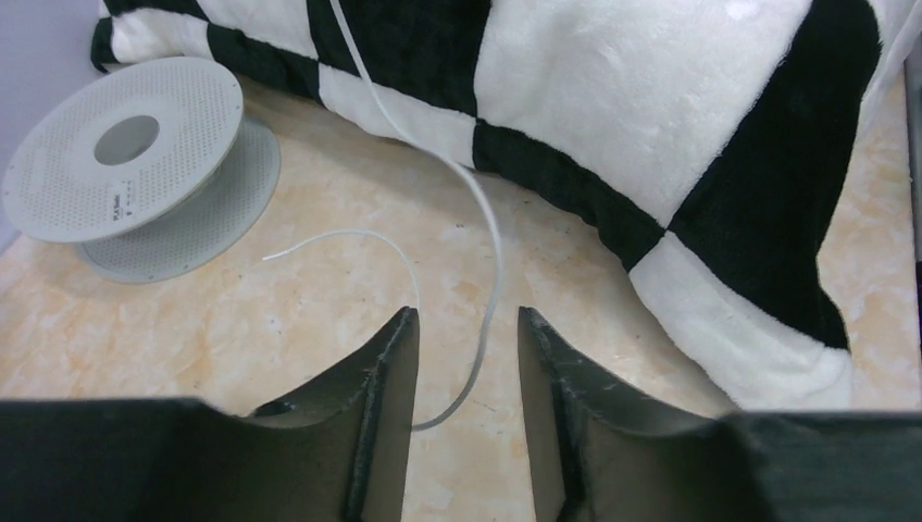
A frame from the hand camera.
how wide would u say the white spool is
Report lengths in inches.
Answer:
6.6 in
